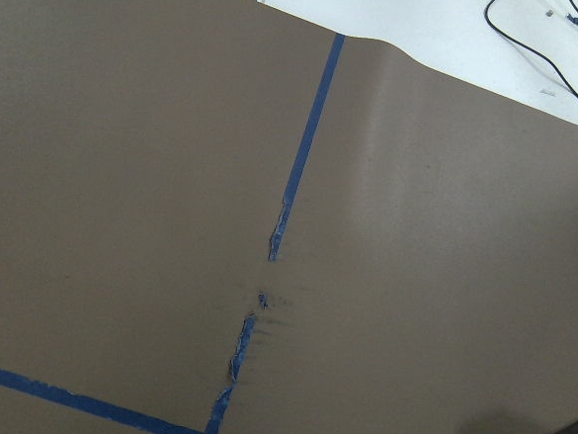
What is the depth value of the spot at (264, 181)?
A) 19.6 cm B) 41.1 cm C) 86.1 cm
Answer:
B
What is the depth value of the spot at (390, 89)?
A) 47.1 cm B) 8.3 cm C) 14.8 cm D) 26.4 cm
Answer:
A
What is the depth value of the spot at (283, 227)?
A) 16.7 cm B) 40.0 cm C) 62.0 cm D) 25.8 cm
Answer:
B
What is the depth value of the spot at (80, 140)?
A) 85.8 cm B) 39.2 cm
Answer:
B
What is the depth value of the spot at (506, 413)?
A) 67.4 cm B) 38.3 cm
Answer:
B
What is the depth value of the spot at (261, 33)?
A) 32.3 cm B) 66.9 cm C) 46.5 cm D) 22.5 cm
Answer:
C
